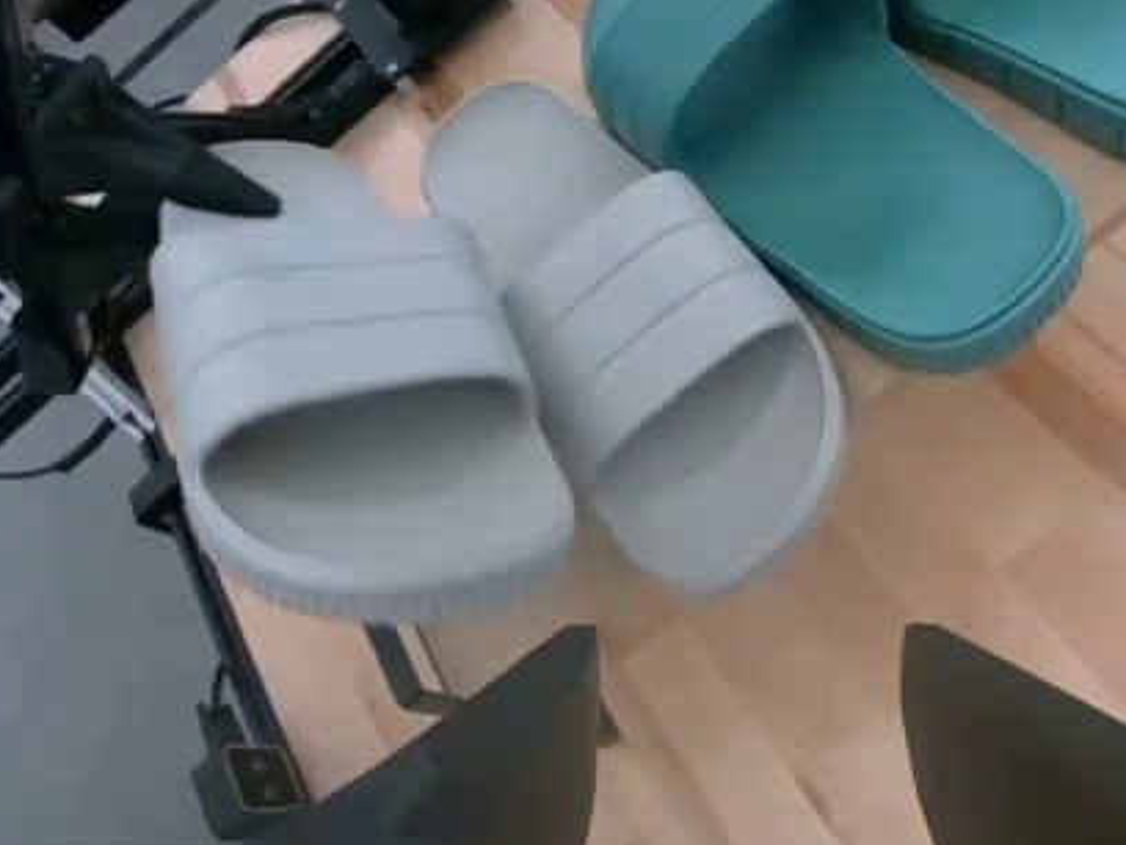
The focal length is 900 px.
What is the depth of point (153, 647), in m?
1.737
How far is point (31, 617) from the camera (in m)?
1.880
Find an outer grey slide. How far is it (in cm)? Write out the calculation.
Pixel: (357, 412)
Edges: (175, 414), (520, 352)
Size in pixels = sqrt((520 - 175)**2 + (414 - 352)**2) = 351 px
True size ~ 9.8 cm
Distance from the camera = focal length * true size / size in pixels = 900 * 9.8 / 351 = 25.1 cm
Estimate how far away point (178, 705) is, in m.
1.667
